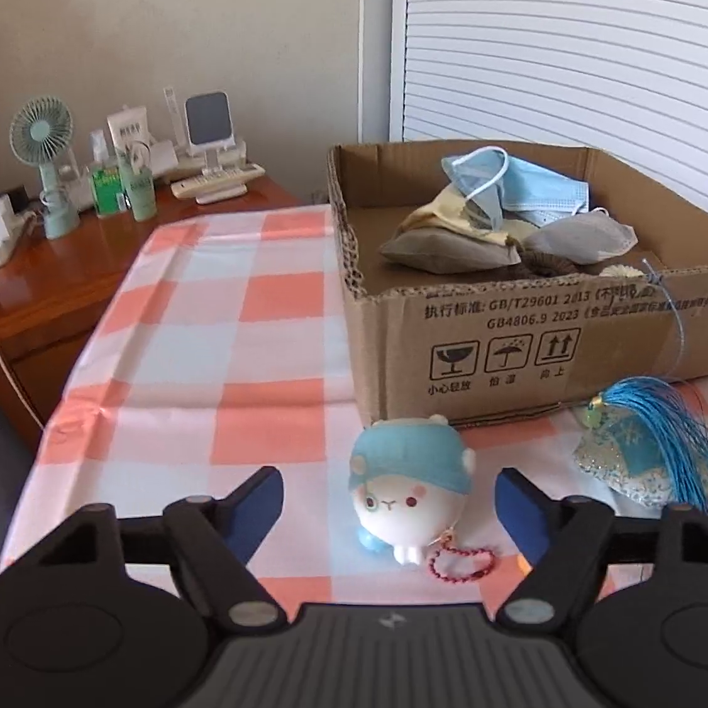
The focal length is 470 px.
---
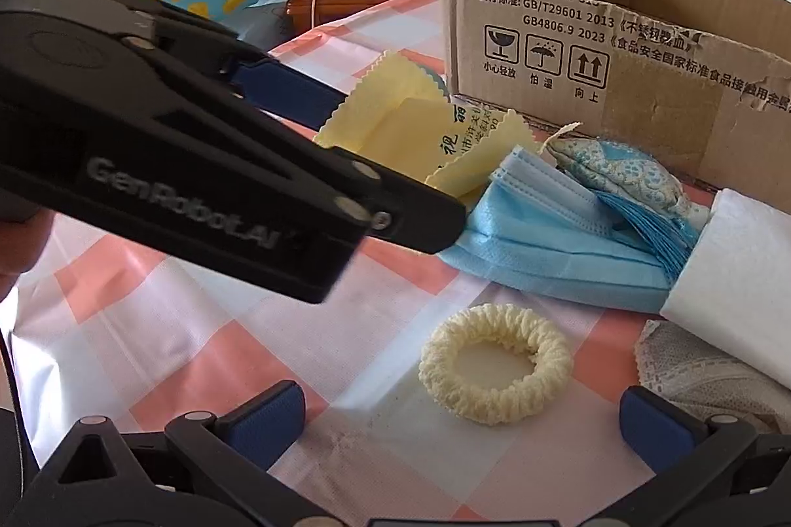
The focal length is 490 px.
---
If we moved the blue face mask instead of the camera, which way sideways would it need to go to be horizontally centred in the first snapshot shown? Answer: Left
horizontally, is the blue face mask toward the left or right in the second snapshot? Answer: Right
